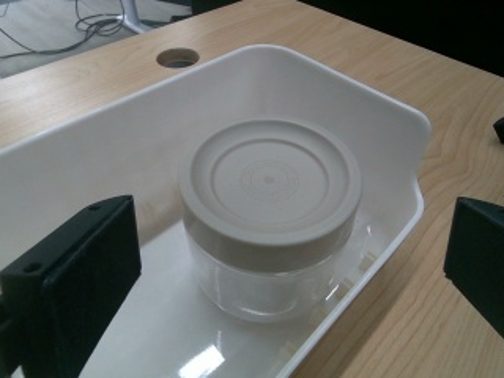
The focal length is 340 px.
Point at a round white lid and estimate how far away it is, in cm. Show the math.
Location: (271, 185)
Edges: (183, 195), (359, 187)
Apparent size = sqrt((359 - 183)**2 + (195 - 187)**2) = 176 px
Actual size ~ 7.2 cm
Distance = focal length * actual size / apparent size = 340 * 7.2 / 176 = 13.9 cm
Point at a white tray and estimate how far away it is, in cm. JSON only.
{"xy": [3, 199], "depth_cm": 15.4}
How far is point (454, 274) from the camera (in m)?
0.091
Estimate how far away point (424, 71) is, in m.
0.399
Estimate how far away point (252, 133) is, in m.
0.167
